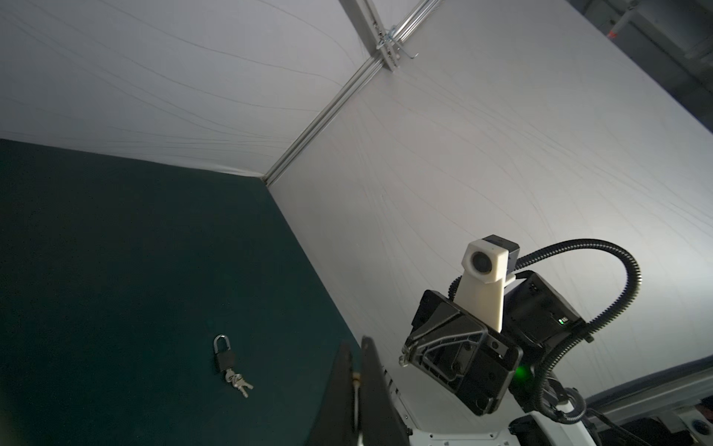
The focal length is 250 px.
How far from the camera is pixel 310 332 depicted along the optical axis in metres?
0.647

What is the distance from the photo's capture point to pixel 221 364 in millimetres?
437

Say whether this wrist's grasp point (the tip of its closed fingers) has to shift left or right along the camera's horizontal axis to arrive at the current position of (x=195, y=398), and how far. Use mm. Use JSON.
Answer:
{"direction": "left", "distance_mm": 243}

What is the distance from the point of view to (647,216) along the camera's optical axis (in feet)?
1.806

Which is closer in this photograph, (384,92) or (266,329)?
(266,329)

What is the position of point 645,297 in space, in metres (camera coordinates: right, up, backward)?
(0.652, -0.173, -0.554)

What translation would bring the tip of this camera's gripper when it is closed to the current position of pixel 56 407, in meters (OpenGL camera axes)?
(-0.338, -0.156, -0.192)

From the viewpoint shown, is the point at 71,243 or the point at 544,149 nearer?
the point at 71,243

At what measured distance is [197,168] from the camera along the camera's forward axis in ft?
2.262

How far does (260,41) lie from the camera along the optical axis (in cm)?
52.6

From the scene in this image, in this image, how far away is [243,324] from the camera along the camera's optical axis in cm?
52.1

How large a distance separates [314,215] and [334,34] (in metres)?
0.511

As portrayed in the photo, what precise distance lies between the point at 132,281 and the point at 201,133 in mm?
358

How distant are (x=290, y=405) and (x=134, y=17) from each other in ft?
2.229

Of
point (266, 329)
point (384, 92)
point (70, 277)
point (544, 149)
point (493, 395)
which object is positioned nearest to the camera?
point (493, 395)

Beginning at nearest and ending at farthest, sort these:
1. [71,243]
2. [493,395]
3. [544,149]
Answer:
[493,395] < [71,243] < [544,149]

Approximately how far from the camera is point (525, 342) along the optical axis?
0.922ft

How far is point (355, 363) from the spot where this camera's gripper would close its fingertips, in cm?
70.6

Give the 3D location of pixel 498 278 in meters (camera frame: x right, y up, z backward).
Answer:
(0.138, -0.056, -0.235)

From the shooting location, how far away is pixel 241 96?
607 millimetres

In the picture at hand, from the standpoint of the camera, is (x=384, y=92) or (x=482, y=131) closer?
(x=482, y=131)

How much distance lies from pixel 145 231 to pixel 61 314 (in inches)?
6.94

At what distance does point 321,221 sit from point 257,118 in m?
0.365

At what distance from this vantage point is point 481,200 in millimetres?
682

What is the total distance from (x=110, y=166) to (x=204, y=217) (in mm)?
192

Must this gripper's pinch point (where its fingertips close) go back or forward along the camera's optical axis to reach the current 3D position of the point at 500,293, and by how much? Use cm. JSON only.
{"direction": "forward", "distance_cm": 14.9}

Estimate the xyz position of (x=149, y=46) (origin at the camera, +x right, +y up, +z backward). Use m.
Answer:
(-0.342, 0.264, -0.420)
